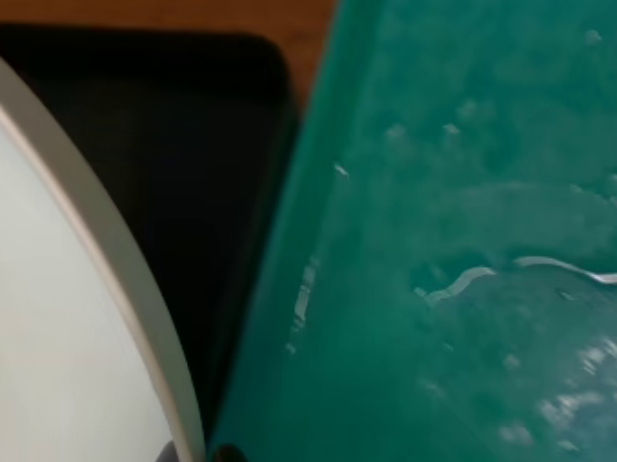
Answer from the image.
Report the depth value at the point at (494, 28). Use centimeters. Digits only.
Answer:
25.5
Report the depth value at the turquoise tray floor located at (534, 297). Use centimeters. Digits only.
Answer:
22.3
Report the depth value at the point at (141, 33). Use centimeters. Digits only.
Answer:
26.5
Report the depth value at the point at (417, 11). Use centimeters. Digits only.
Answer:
26.5
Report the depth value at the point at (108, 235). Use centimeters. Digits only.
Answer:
8.4
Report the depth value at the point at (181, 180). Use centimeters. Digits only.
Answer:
27.3
